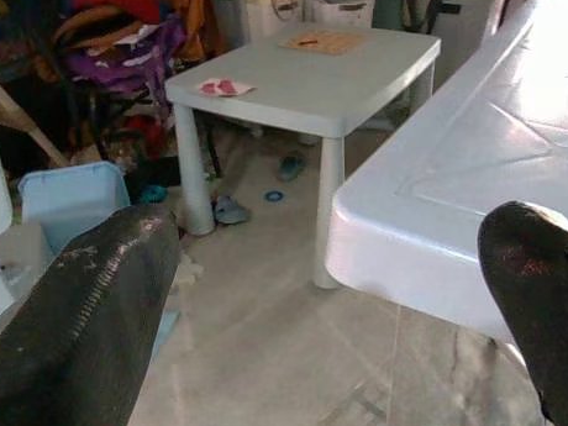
Calculate the distance from pixel (497,258) to pixel (131,67). Measure in centimeters.

Approximately 136.9 cm.

Any idea how far pixel (163,33) is from pixel (237,91)? Measure in centimeters.

Around 43.1 cm, point to point.

Tell me the distance between pixel (442,258) and pixel (292,343). Measure in centimeters.

Roughly 86.8 cm in a straight line.

Find the depth of pixel (131,67). Measure in centimeters.

About 132.9 cm.

Identify whichever of pixel (442,258) and pixel (497,258) lies farther from the camera.

That's pixel (442,258).

Give the depth of pixel (531,208) relative to the camera. Measure in centimeters.

Approximately 9.2 cm.

How far back from pixel (292,343) is pixel (163,33) along the optical axis? Measure in centimeters.

Pixel (163,33) is farther by 34.0 cm.

